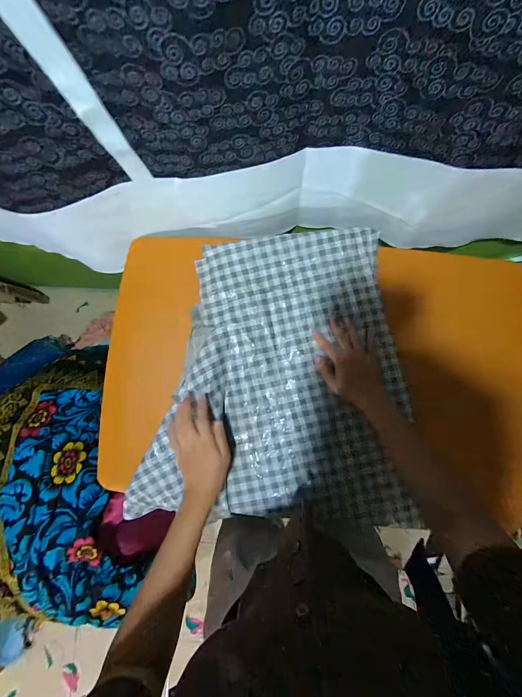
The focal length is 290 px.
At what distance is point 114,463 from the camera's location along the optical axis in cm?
50.7

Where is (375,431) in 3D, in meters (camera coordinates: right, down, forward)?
(0.191, 0.139, 0.478)

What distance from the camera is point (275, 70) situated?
27.4 centimetres

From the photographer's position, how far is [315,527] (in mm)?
475

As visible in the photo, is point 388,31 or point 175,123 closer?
point 388,31

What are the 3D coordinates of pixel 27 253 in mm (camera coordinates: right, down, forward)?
(-961, -389, 1177)

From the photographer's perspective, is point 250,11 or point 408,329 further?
point 408,329

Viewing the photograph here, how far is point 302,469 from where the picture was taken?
48.8 centimetres

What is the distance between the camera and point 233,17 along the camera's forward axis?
0.732 ft

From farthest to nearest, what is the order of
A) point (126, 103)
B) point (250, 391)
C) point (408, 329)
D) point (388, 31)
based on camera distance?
point (408, 329) → point (250, 391) → point (126, 103) → point (388, 31)

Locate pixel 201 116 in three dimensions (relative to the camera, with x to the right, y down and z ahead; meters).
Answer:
(-0.063, -0.246, 0.303)

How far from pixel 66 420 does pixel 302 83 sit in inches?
29.99

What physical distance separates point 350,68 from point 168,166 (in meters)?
0.232

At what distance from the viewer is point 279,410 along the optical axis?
50.1 cm

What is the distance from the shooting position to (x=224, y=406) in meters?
0.503

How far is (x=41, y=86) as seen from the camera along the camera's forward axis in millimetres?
265

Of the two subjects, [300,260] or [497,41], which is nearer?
[497,41]

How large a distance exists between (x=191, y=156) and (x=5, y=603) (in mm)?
943

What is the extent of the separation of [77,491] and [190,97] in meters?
0.699

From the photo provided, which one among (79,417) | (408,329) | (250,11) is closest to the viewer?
(250,11)

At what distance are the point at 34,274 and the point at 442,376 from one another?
60.43 inches

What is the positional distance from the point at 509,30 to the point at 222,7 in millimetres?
232

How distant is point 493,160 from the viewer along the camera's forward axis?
1.173 feet
